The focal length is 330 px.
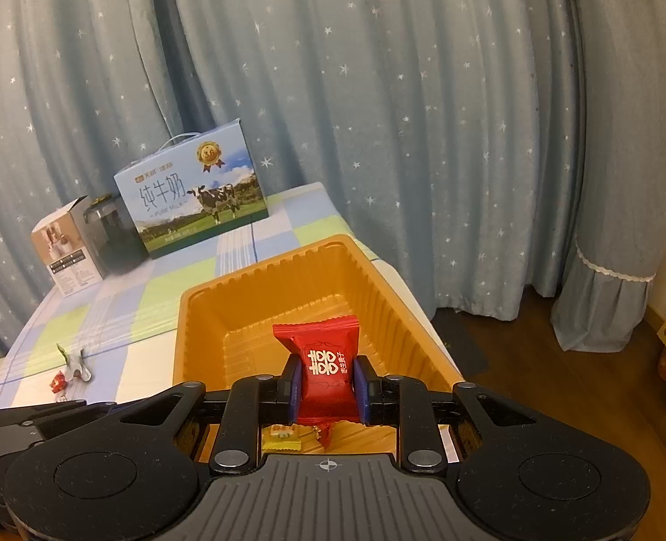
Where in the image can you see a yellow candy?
[282, 433]

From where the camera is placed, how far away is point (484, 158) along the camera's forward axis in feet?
3.034

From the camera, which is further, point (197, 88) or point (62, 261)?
point (197, 88)

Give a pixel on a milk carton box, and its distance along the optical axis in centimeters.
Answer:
(192,199), 60.4 centimeters

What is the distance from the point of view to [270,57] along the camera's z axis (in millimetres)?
663

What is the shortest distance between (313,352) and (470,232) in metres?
1.102

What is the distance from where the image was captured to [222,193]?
0.616 m

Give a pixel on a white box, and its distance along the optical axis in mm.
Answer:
(62, 252), 559 mm

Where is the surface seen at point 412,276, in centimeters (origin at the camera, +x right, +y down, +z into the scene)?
(27.1, 1.8, 111.3)

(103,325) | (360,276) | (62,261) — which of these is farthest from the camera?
(62,261)

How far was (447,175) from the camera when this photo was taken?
1.003m

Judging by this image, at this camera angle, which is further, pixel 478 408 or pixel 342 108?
pixel 342 108

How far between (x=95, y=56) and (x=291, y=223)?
74.1 centimetres

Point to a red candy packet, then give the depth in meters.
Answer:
(324, 358), 0.139 meters

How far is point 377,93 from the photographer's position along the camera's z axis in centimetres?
75.8

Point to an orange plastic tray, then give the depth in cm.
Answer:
(373, 283), 31.3 cm

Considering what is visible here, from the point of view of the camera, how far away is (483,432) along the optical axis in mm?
62

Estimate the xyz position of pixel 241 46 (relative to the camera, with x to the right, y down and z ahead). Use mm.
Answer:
(-216, -540, 639)

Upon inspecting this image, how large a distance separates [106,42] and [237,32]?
32.1 centimetres

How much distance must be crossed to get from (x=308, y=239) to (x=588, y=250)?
98.0cm

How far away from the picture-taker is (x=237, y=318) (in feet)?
1.289

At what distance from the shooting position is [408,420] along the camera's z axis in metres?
0.071
